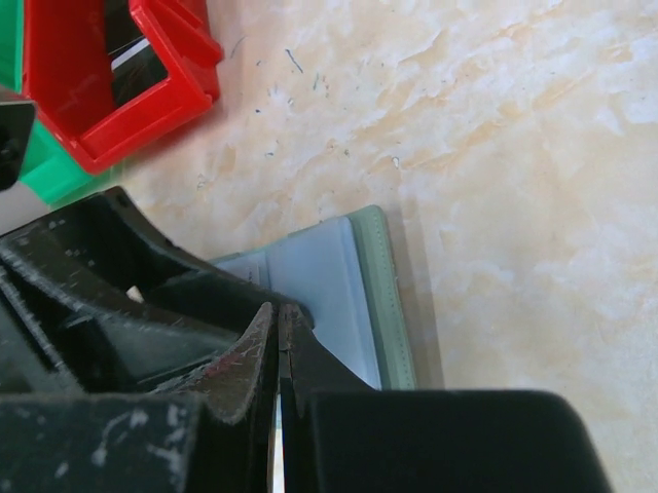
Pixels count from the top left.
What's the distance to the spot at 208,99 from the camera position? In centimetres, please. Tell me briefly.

From the lens, the spot at 208,99 is about 27.6 cm away.

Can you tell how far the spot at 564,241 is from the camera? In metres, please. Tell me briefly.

The depth of the spot at 564,241 is 0.195 m.

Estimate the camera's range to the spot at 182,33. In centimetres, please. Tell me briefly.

The distance from the camera to the spot at 182,33 is 27.0 cm.

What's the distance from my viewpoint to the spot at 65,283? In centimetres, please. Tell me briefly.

Seen from the camera, the spot at 65,283 lies at a depth of 15.1 cm.

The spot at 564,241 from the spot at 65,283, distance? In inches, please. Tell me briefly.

The spot at 564,241 and the spot at 65,283 are 7.8 in apart.

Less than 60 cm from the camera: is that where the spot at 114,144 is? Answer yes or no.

Yes

